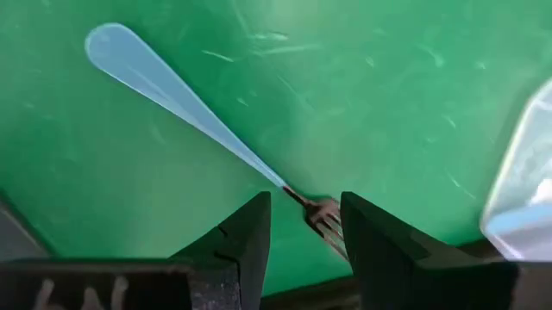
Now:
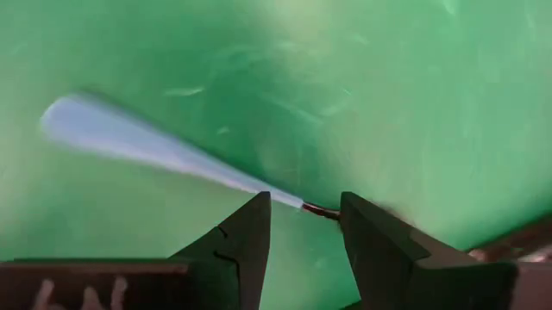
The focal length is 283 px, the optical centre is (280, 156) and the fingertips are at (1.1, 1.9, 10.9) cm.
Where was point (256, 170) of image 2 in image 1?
[252, 142]
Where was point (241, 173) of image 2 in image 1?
[240, 142]
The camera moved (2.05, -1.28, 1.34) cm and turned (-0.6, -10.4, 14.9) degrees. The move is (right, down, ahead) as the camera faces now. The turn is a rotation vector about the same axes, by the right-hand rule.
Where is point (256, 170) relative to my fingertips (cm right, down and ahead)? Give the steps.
Same point in image 1: (252, 142)
Lens distortion: small
With the camera's turn undone = (252, 142) rotated by (0.6, 10.4, -14.9) degrees = (300, 140)
Parallax in x = 300 − 256 = 44 px
Pixels from centre = 300 − 280 = 20 px
Depth = (focal length × move right − pixels from centre × move ahead) ÷ parallax = (283 × 2.05 − 20 × 1.34) ÷ 44 = (580.15 − 26.8) ÷ 44 = 553.35 ÷ 44 = 12.6 cm
Right of the camera = (x − centre x) × depth ÷ focal length = (256 − 280) × 12.6 ÷ 283 = -1.1 cm
Down from the camera = (y − centre y) × depth ÷ focal length = (170 − 156) × 12.6 ÷ 283 = 0.6 cm
Offset = (right, down, depth) − fingertips = (-1.1, 0.6, 12.6) − (1.1, 1.9, 10.9) = (-2.2, -1.3, 1.7) cm
Between the fingers? no
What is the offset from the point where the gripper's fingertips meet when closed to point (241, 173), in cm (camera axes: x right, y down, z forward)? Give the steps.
Same point in image 1: (240, 142)
Lens distortion: small
With the camera's turn undone = (240, 142) rotated by (0.6, 10.4, -14.9) degrees = (288, 143)
Parallax in x = 288 − 241 = 47 px
Pixels from centre = 288 − 280 = 8 px
Depth = (focal length × move right − pixels from centre × move ahead) ÷ parallax = (283 × 2.05 − 8 × 1.34) ÷ 47 = (580.15 − 10.72) ÷ 47 = 569.43 ÷ 47 = 12.1 cm
Right of the camera = (x − centre x) × depth ÷ focal length = (241 − 280) × 12.1 ÷ 283 = -1.7 cm
Down from the camera = (y − centre y) × depth ÷ focal length = (173 − 156) × 12.1 ÷ 283 = 0.7 cm
Offset = (right, down, depth) − fingertips = (-1.7, 0.7, 12.1) − (1.1, 1.9, 10.9) = (-2.8, -1.2, 1.2) cm
Between the fingers? maybe
